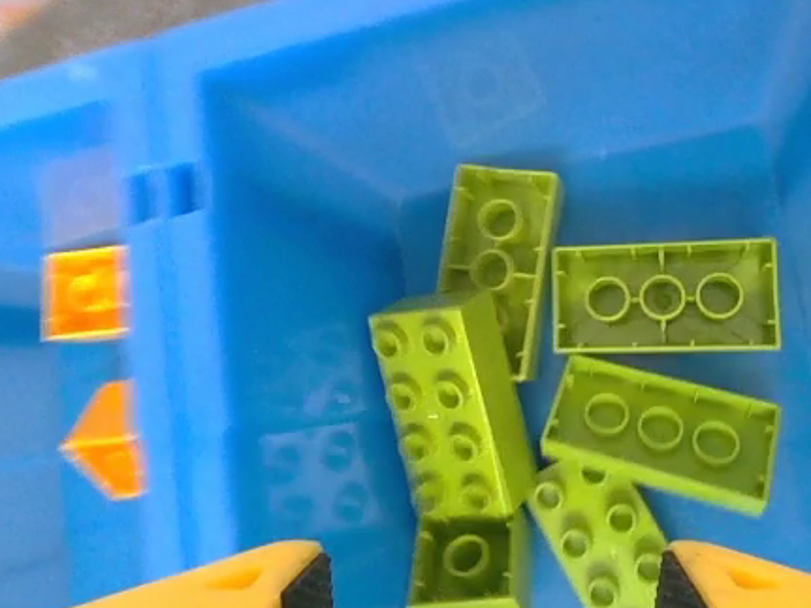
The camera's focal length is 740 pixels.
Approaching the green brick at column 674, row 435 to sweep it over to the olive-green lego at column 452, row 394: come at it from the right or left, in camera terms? right
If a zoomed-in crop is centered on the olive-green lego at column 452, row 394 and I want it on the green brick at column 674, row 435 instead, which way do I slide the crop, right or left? right
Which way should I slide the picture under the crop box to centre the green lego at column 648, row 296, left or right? left
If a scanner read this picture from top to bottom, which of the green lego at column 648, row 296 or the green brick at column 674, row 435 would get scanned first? the green lego
